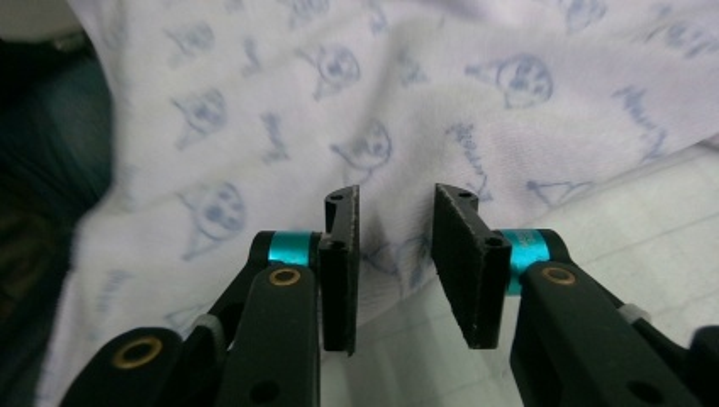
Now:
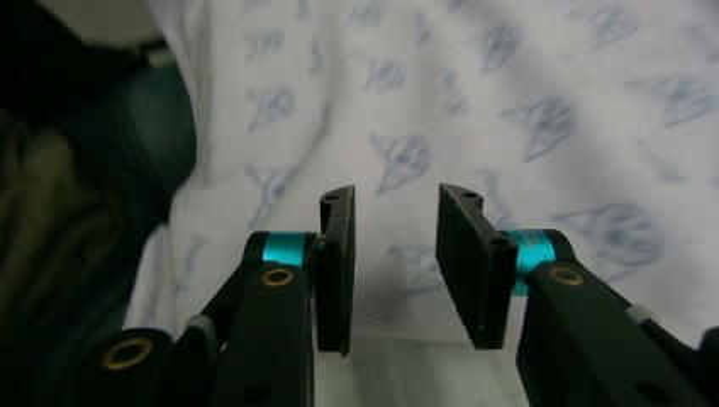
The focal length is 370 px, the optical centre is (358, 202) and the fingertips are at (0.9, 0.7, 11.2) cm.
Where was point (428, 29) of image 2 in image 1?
[382, 16]
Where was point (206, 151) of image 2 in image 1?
[125, 173]
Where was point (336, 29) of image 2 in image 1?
[275, 21]
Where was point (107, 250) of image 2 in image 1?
[33, 281]
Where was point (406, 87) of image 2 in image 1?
[363, 80]
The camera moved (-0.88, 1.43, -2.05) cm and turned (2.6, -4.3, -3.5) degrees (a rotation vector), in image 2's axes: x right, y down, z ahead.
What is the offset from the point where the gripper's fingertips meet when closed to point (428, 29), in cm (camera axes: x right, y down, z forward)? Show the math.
Match in image 1: (382, 16)
Lens distortion: small
Corrected for the turn = (382, 16) rotated by (-2.6, 4.3, 3.5) degrees = (420, 38)
Parallax in y = 38 − 29 = 9 px, too small to triangulate
Estimated depth ≈ 19.2 cm
Right of the camera = (x − centre x) × depth ÷ focal length = (428 − 358) × 19.2 ÷ 370 = 3.6 cm
Down from the camera = (y − centre y) × depth ÷ focal length = (29 − 202) × 19.2 ÷ 370 = -9.0 cm
From the fingertips = (right, down, depth) − fingertips = (3.6, -9.0, 19.2) − (0.9, 0.7, 11.2) = (2.7, -9.7, 8.0) cm
If I closed now, would that point be between the fingertips? no
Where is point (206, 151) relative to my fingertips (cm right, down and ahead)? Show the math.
Match in image 1: (125, 173)
Lens distortion: small
Corrected for the turn = (125, 173) rotated by (-2.6, 4.3, 3.5) degrees = (164, 178)
Parallax in x = 164 − 206 = -42 px
Pixels from centre = 164 − 358 = -194 px
Depth = (focal length × move right − pixels from centre × move ahead) ÷ parallax = (370 × (-0.88) − (-194) × (-2.05)) ÷ (-42) = (-325.6 − 397.7) ÷ (-42) = -723.3 ÷ (-42) = 17.2 cm
Right of the camera = (x − centre x) × depth ÷ focal length = (206 − 358) × 17.2 ÷ 370 = -7.1 cm
Down from the camera = (y − centre y) × depth ÷ focal length = (151 − 202) × 17.2 ÷ 370 = -2.4 cm
From the fingertips = (right, down, depth) − fingertips = (-7.1, -2.4, 17.2) − (0.9, 0.7, 11.2) = (-8.0, -3.1, 6.0) cm
If I closed now, would that point be between the fingertips? no
